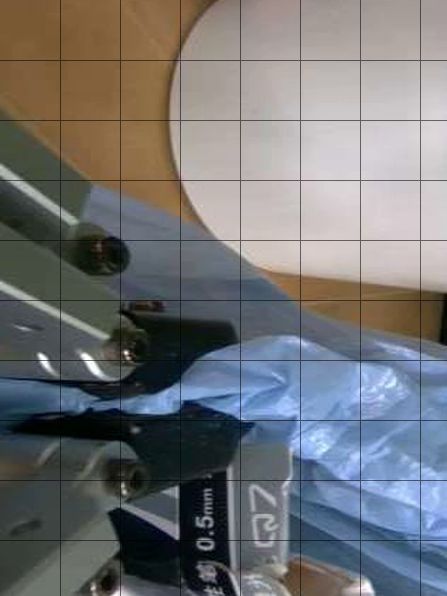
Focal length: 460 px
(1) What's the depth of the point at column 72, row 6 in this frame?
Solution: around 0.432 m
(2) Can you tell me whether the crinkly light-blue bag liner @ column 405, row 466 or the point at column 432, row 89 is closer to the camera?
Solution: the crinkly light-blue bag liner @ column 405, row 466
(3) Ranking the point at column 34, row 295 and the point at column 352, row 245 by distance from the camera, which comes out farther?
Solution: the point at column 352, row 245
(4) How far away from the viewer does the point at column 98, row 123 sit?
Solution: around 0.456 m
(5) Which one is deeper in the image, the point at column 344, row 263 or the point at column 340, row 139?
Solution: the point at column 344, row 263
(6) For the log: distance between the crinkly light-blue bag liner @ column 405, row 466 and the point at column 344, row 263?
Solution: around 0.383 m
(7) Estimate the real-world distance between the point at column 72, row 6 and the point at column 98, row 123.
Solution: around 0.094 m
